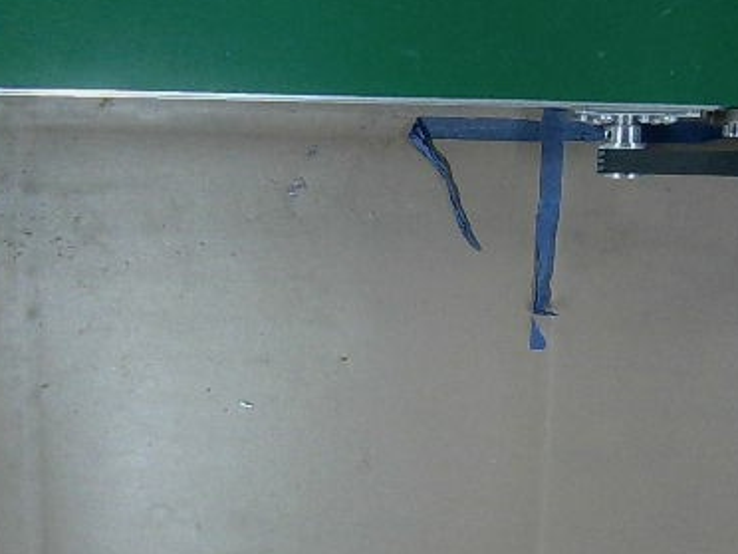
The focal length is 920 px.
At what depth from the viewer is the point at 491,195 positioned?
0.425 meters

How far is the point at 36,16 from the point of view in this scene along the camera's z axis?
0.367 meters

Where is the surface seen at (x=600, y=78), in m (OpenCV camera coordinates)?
(0.088, -0.075, 0.345)

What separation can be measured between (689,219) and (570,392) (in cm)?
9.8

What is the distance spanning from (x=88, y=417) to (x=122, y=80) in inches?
7.03

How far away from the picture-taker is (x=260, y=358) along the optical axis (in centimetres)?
44.7

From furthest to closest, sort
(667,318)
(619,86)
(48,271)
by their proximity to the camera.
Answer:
(48,271) → (667,318) → (619,86)

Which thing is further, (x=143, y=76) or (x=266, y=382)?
(x=266, y=382)

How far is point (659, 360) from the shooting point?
0.426m

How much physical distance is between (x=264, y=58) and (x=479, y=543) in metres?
0.251

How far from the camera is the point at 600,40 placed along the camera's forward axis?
1.128ft

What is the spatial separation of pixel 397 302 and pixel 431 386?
1.72 inches

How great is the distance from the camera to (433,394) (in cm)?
44.0

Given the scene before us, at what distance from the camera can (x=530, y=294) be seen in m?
0.429

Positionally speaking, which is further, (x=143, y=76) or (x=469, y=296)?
(x=469, y=296)

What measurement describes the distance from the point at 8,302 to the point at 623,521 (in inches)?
12.48

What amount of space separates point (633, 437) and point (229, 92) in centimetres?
24.5

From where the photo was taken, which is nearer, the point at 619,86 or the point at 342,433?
the point at 619,86

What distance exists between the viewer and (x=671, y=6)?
0.340 meters

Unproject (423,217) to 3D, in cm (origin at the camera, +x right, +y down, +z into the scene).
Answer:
(2.6, -2.8, 43.0)

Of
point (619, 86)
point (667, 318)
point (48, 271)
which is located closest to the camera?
point (619, 86)

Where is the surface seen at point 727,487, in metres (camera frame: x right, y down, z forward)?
(0.173, 0.102, 0.431)

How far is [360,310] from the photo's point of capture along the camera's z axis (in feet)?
1.439
